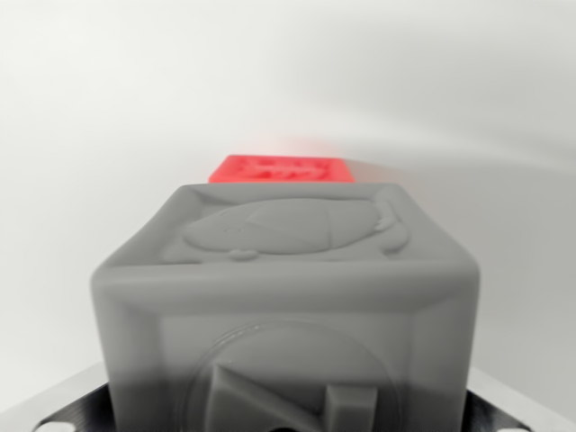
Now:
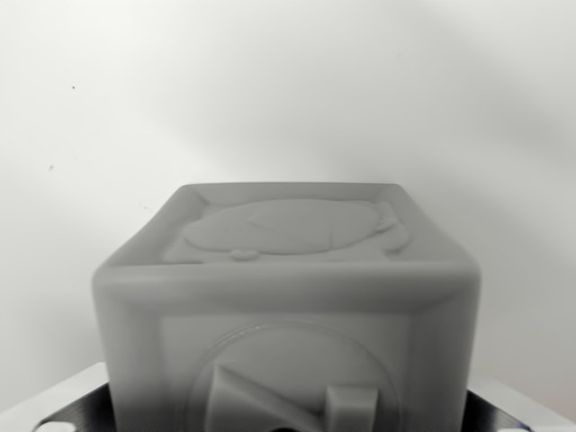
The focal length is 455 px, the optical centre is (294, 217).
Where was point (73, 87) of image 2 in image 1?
out of view
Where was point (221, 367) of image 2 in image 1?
moved
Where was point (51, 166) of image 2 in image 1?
out of view
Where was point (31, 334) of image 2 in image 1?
out of view
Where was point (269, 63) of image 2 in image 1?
out of view
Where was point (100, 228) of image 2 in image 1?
out of view
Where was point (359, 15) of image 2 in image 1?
out of view
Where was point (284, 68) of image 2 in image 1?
out of view
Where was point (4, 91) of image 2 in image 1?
out of view
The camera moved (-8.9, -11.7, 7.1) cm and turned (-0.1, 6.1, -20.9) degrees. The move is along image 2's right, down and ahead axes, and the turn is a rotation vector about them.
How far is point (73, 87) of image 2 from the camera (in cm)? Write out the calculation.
In image 1: out of view, so can't triangulate
Estimated depth ≈ 10.8 cm
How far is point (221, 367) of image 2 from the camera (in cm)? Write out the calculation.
In image 1: it moved, so can't triangulate
Estimated depth ≈ 7.2 cm
